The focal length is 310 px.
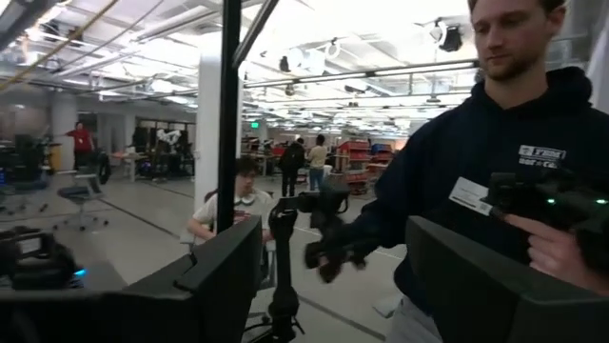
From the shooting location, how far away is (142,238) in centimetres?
349.1

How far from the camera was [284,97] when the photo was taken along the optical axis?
18.255ft

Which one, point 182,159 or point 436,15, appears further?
point 182,159

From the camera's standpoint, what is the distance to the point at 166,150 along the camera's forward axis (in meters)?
5.66

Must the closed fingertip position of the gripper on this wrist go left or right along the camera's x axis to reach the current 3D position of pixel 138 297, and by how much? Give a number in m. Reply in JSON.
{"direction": "left", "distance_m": 0.033}

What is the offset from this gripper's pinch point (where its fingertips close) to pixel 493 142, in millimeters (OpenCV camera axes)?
(326, -77, 442)

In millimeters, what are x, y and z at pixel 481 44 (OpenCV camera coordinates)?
(317, -237, 557)

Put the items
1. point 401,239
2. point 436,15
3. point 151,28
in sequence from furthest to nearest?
point 151,28, point 436,15, point 401,239

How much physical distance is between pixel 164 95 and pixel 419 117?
4523mm

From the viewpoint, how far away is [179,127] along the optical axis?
566.0 cm

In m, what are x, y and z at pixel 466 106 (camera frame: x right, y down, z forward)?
(0.324, -0.139, 0.623)

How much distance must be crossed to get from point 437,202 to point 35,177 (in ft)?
20.49

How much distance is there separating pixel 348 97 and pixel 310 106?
693mm

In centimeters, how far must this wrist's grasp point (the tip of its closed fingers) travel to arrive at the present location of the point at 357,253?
50.5

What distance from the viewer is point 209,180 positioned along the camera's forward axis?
3.97 meters

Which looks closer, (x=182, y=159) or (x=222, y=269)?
(x=222, y=269)

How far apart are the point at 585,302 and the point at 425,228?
46 mm

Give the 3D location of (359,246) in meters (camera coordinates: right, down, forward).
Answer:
(0.099, 0.137, 0.590)

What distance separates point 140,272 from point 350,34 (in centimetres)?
379.6

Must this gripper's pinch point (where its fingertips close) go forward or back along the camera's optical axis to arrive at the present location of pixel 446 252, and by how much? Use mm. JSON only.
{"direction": "back", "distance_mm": 30}

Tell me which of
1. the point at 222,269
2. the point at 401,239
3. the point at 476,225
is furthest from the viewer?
the point at 401,239

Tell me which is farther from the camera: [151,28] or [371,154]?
[371,154]

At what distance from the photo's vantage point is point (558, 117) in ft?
1.67

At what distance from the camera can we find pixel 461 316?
0.07m

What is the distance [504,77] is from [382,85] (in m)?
5.08

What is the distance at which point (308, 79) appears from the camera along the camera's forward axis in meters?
5.32

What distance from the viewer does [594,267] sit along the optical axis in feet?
1.05
